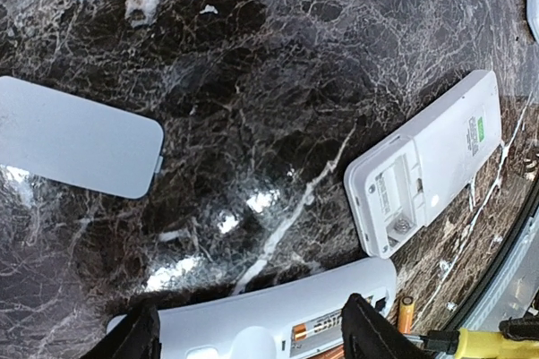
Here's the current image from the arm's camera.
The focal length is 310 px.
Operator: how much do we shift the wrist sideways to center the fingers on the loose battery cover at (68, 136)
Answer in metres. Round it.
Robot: 0.06 metres left
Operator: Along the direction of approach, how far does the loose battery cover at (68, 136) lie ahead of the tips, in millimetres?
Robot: around 15 millimetres
